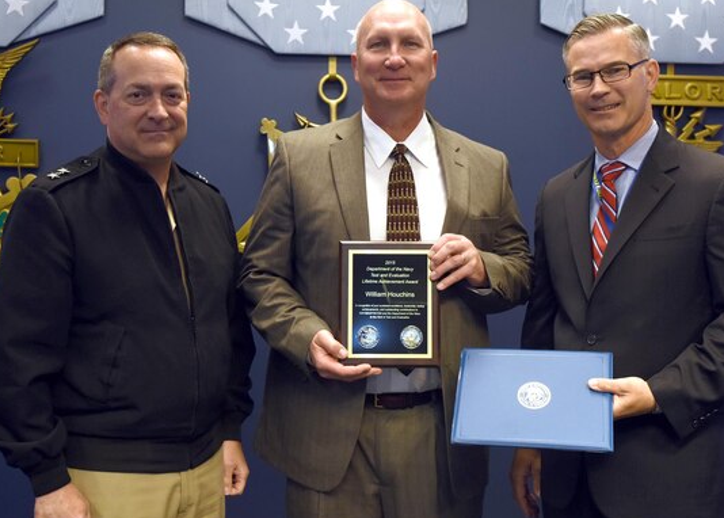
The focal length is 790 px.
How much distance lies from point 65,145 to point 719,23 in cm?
294

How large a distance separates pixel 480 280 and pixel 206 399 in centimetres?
72

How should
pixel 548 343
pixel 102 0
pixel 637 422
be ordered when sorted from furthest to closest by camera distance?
pixel 102 0 > pixel 548 343 > pixel 637 422

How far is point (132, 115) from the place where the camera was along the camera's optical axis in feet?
6.15

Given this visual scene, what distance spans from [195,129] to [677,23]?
7.19ft

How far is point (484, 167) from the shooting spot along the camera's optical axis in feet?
7.05

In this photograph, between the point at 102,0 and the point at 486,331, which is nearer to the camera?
the point at 486,331

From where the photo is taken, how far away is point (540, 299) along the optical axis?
211 cm

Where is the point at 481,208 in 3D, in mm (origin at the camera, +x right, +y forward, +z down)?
(320, 2093, -135)

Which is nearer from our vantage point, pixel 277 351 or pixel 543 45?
pixel 277 351

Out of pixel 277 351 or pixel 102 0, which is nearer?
pixel 277 351

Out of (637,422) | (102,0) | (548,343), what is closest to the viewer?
(637,422)

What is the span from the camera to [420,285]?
1.89 metres

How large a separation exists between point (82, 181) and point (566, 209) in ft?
3.89

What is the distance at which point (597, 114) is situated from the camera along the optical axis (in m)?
1.89

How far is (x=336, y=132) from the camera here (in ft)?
7.00

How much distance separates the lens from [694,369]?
170cm

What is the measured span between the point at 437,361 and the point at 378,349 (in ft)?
0.46

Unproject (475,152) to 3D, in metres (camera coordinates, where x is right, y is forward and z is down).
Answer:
(0.31, 2.17, -0.29)

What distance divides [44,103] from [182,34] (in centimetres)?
66

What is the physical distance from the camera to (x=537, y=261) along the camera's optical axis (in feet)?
6.99

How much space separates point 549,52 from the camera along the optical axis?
354 centimetres

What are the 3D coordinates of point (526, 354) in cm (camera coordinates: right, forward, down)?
(38, 180, 22)
